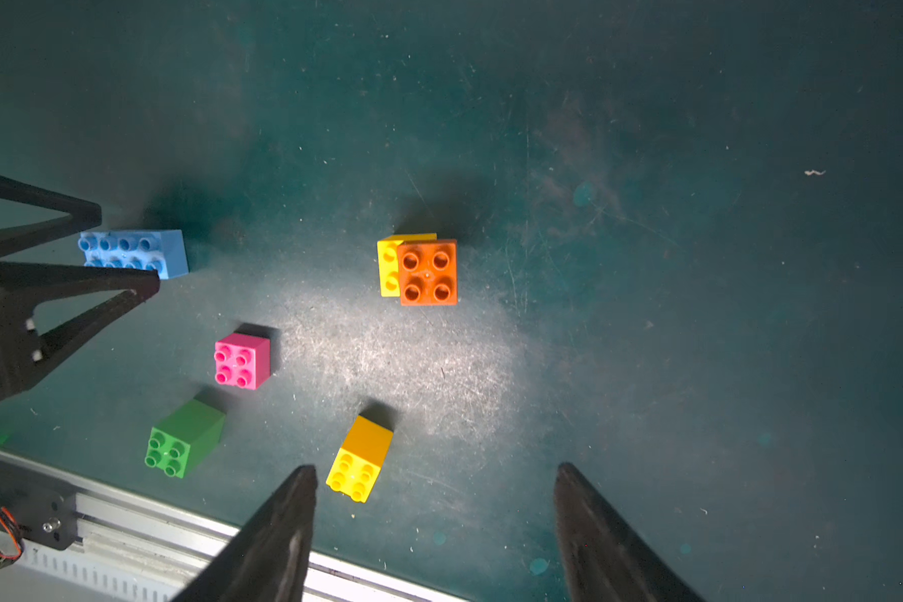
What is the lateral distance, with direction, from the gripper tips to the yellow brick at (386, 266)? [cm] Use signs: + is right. -2.3
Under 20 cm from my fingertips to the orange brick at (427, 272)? Yep.
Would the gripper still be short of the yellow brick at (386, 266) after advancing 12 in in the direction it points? Nope.
